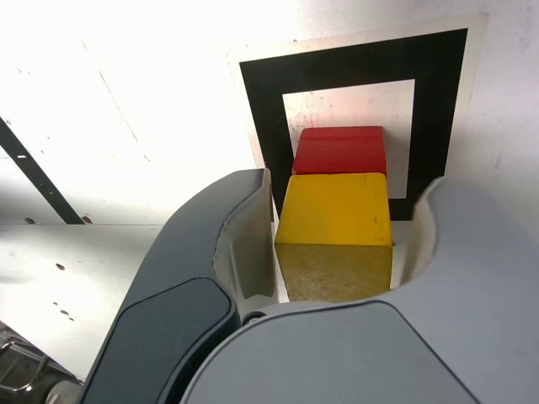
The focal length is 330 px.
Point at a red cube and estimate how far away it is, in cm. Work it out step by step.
Location: (338, 150)
Edges: (296, 150), (384, 150)
Span in the image = 384 - 296 = 88 px
Real span ≈ 4.0 cm
Distance from the camera = focal length · real span / span in the image = 330 · 4.0 / 88 = 15.0 cm
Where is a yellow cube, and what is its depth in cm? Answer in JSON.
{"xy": [335, 209], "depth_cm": 12.3}
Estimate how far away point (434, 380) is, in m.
0.049
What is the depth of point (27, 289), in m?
0.389
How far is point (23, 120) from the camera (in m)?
0.211
